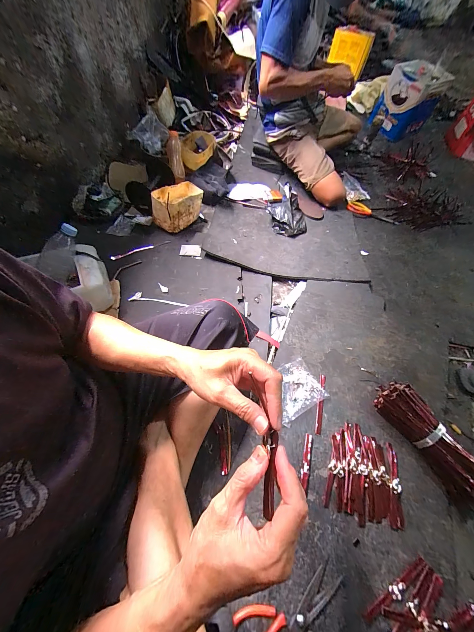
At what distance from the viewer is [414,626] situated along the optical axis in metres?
0.379

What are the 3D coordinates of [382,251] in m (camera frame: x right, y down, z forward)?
(0.568, -0.250, 0.918)

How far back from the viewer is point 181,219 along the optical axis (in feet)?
2.744

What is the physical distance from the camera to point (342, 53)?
1688 mm

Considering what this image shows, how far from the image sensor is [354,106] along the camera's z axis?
1489mm

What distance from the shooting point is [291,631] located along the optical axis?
1.240 ft

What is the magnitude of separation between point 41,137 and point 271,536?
1.086 m

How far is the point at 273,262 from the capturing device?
0.855 metres

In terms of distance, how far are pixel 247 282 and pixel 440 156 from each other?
1.343 m

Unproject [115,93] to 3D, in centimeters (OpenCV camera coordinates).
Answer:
(-47.7, -87.5, 92.7)

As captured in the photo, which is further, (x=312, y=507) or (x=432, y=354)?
(x=432, y=354)

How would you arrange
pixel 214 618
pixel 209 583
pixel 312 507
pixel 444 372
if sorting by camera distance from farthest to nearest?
pixel 444 372 > pixel 312 507 > pixel 214 618 > pixel 209 583

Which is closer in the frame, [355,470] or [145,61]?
[355,470]

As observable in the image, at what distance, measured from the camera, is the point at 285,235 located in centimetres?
96.3

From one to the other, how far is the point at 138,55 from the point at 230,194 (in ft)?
2.280

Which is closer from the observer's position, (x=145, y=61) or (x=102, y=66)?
(x=102, y=66)

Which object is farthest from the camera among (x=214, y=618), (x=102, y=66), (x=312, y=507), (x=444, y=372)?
(x=102, y=66)

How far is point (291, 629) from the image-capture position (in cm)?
37.9

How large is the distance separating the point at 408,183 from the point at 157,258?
132.7cm

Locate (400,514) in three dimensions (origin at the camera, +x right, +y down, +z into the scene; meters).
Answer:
(0.316, 0.382, 0.454)

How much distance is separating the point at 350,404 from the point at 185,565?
50.0 cm

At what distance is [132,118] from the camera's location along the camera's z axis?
0.971 metres

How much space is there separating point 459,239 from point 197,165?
1.151 meters
